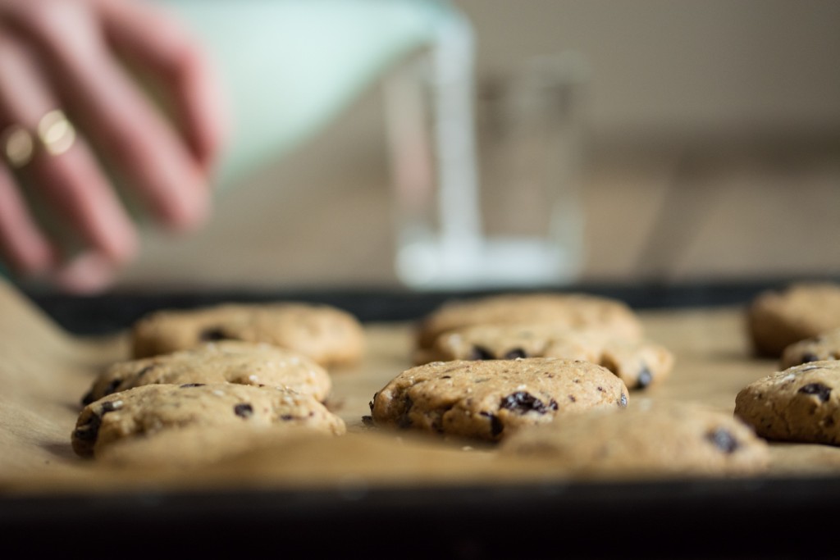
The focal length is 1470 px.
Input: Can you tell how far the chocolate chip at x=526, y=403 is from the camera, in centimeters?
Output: Somewhere near 39 centimeters.
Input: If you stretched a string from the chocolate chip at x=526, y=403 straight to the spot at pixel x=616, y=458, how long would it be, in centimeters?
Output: ~7 centimeters
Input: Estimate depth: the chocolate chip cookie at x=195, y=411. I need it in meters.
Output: About 0.37 meters from the camera.
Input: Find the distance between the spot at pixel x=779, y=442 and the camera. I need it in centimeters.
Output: The spot at pixel x=779, y=442 sits about 39 centimeters away.
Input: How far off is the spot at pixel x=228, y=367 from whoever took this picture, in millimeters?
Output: 444 millimeters or so.
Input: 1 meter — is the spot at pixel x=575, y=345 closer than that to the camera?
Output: yes
